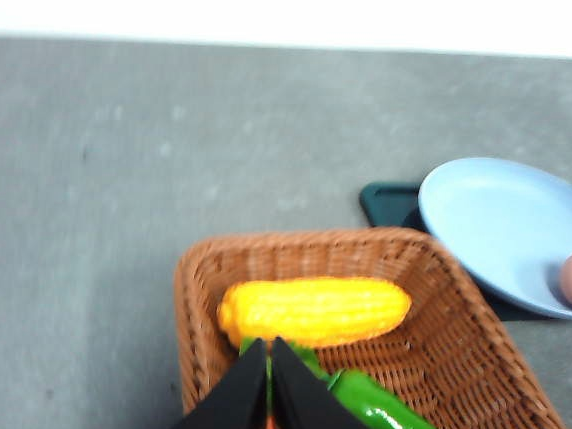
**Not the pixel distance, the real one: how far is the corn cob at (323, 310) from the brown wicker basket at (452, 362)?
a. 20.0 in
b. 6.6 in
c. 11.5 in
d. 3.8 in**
d

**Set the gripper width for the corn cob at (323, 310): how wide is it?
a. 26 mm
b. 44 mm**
b

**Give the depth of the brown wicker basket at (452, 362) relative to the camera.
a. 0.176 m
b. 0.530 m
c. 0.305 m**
c

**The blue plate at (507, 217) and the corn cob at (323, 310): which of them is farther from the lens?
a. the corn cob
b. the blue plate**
b

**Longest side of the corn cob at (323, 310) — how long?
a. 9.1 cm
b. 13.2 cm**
b

